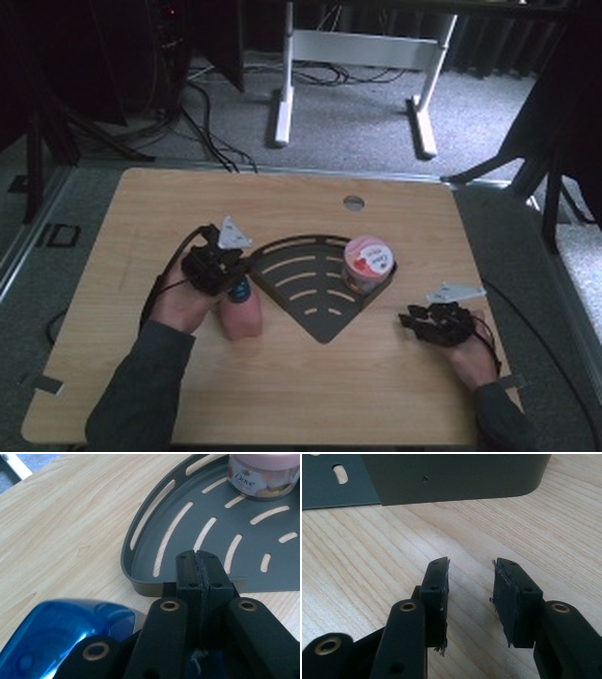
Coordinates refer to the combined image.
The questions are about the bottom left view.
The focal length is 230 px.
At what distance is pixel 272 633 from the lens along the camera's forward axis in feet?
0.192

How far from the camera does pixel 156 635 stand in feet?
0.205

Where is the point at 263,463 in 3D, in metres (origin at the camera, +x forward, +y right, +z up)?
(0.231, 0.123, 0.112)

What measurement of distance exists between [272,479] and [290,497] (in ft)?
0.165

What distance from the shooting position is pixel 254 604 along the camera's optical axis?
0.243ft

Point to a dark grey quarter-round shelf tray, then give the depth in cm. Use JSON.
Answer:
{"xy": [287, 563], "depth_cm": 23.7}

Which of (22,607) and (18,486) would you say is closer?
(22,607)

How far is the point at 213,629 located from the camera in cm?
8.5

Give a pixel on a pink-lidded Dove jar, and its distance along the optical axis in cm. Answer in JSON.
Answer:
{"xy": [271, 462], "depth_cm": 22.6}

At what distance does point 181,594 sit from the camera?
0.277ft

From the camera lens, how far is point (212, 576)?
0.296ft

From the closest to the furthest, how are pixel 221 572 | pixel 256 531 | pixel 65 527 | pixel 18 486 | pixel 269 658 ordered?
pixel 269 658 → pixel 221 572 → pixel 256 531 → pixel 65 527 → pixel 18 486

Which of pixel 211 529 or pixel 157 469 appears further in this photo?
pixel 157 469

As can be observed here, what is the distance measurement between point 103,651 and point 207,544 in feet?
0.745

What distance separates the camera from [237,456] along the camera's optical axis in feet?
0.820

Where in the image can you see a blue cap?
(58, 635)

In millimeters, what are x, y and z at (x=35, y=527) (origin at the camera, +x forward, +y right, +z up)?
(335, -159, 56)

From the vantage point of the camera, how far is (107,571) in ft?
0.916

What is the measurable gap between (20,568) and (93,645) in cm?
28.7

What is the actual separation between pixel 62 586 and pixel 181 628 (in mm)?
245
